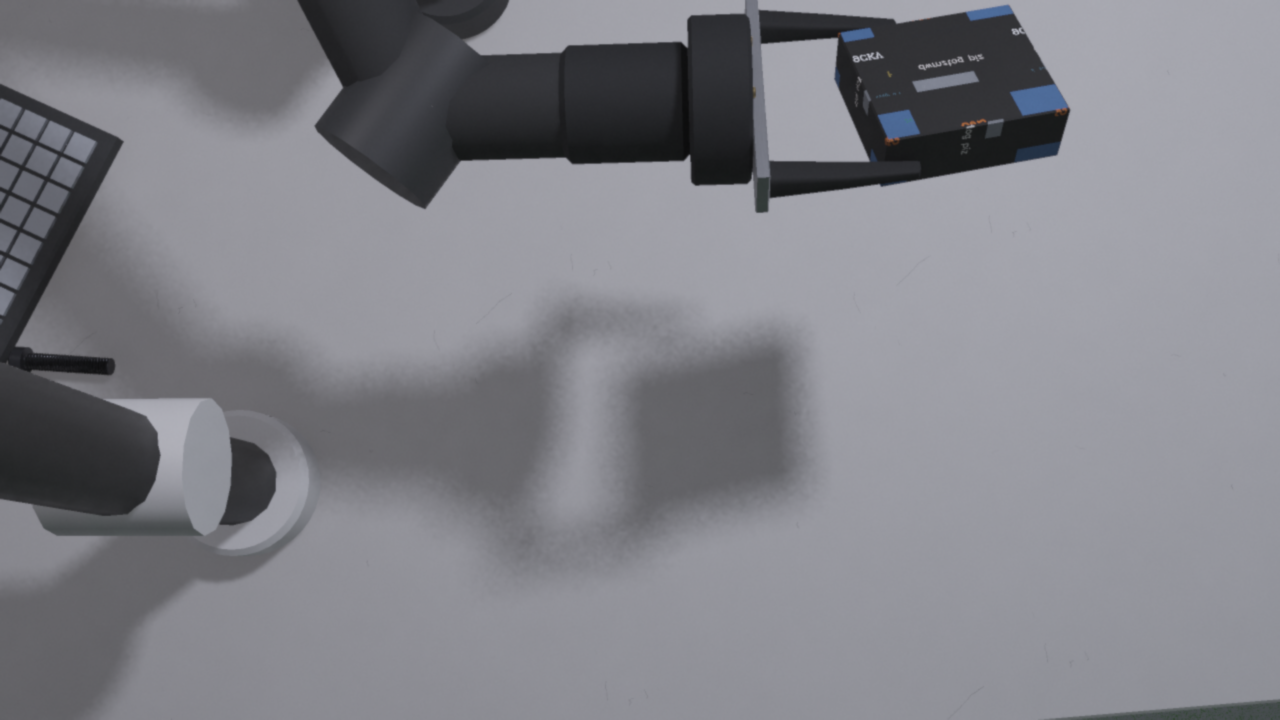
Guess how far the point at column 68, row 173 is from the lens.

33.9 in

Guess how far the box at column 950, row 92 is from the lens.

22.3 in

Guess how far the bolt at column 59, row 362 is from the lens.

33.3 in

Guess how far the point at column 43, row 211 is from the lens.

33.8 in

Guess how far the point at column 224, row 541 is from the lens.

31.7 in

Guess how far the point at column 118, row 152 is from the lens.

34.7 in

